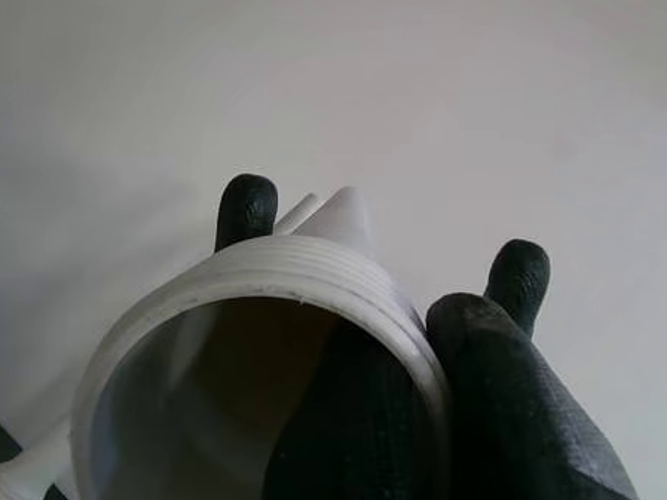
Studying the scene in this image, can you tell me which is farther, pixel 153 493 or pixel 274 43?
pixel 274 43

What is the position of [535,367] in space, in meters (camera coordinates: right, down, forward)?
(0.023, 0.014, 0.069)

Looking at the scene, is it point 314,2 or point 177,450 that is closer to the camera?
point 177,450

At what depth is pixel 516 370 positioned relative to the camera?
0.068 metres

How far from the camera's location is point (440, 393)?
0.069 meters

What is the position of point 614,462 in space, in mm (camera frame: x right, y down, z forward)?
(28, 21, 59)

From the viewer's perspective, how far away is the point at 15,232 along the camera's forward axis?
2.690 feet

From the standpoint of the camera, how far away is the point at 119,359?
73 mm

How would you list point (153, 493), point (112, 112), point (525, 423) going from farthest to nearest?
point (112, 112)
point (153, 493)
point (525, 423)

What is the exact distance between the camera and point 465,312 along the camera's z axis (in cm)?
8.1

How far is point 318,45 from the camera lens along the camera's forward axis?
2.830 ft

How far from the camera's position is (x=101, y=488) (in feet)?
0.255

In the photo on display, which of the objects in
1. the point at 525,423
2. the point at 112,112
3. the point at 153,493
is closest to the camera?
the point at 525,423

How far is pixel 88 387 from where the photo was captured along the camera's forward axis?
0.240ft

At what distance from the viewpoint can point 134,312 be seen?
0.233 feet

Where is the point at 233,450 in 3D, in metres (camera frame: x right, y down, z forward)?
(-0.016, 0.032, 0.099)

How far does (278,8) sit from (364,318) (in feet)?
2.889

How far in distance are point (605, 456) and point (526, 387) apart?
0.010 metres

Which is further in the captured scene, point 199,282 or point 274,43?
point 274,43

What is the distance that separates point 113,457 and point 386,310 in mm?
42

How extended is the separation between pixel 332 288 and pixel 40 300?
82.3cm

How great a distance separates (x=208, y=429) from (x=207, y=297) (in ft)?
0.126
